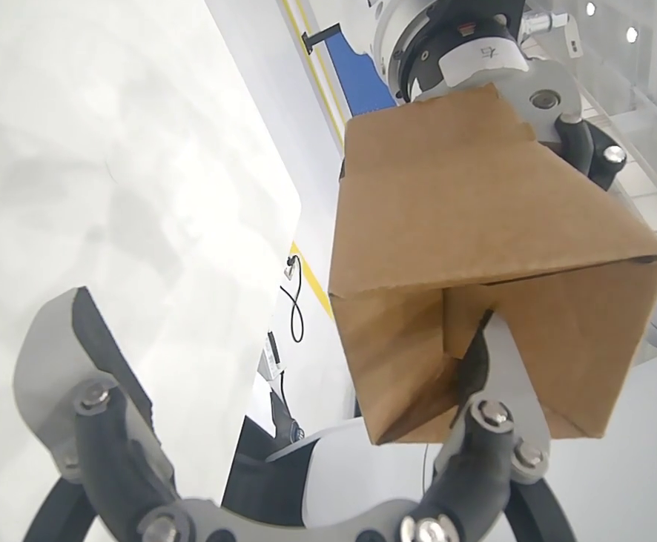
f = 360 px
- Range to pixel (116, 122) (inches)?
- Approximately 12.9 inches.
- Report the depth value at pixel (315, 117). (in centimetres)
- It's roughly 275.5 centimetres from the lens.
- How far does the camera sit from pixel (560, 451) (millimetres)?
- I'd say 354 millimetres.
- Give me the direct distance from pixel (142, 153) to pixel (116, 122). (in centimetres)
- Straight line: 3.5 centimetres.
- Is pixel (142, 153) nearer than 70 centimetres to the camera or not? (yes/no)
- Yes.
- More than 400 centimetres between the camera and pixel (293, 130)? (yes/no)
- No.
